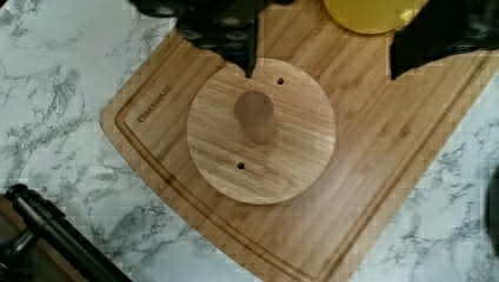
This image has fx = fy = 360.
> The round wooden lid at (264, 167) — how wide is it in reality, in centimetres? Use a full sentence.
The physical width of the round wooden lid at (264, 167) comes out to 13.9 cm.
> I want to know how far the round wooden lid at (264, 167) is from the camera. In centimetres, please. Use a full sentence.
Seen from the camera, the round wooden lid at (264, 167) lies at a depth of 33.6 cm.
